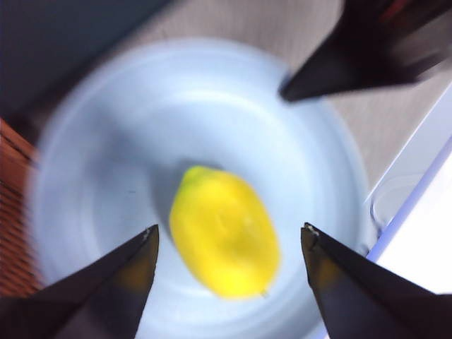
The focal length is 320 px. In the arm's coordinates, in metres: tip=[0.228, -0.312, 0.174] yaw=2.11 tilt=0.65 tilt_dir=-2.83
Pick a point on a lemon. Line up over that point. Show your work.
Lemon: pixel (224, 239)
Spot straight below the gripper: (211, 252)
Offset right in the picture ≈ 0.009 m
Offset up in the picture ≈ 0.009 m
Picture right, in the arm's axes = (cos(yaw), sin(yaw)) = (cos(2.11), sin(2.11)) = (-0.513, 0.858)
Picture up, in the arm's axes = (-sin(yaw), cos(yaw)) = (-0.858, -0.513)
Move = offset right * picture right + offset up * picture up = 0.009 * (-0.513, 0.858) + 0.009 * (-0.858, -0.513) = (-0.012, 0.003) m
Target = tip + move = (0.228, -0.312) + (-0.012, 0.003) = (0.216, -0.309) m
Distance to move = sqrt((-0.012)^2 + 0.003^2) = 0.012 m
Lined up before the move (within 0.02 m)? 0.012 < 0.02, so yes
